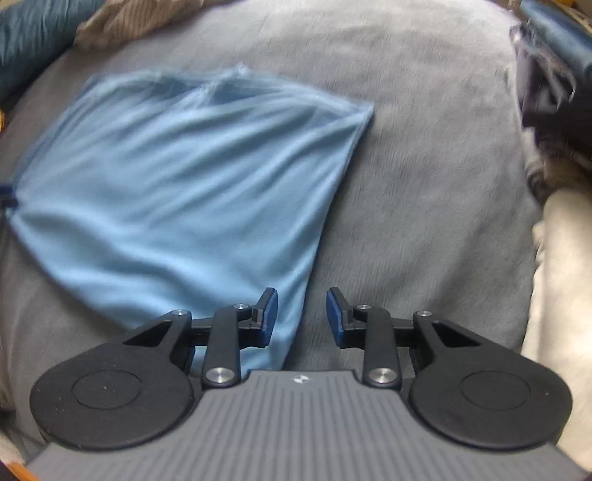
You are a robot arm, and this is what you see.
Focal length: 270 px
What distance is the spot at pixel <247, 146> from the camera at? Somewhere near 8.8 inches.
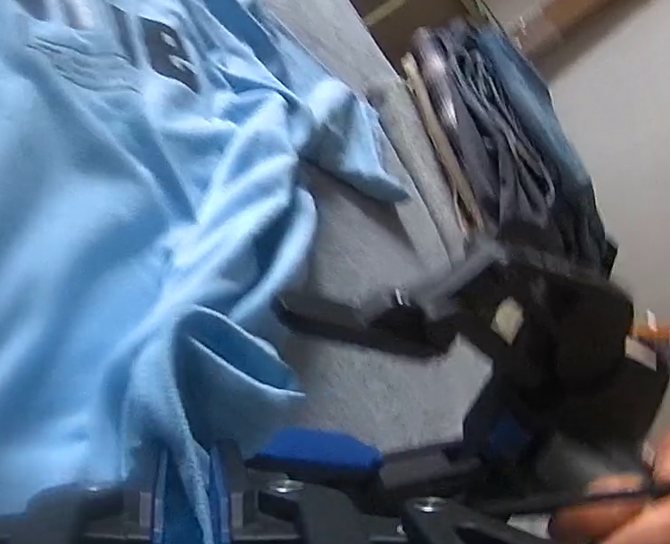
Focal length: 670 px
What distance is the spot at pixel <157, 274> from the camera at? Somewhere near 8.9 inches.
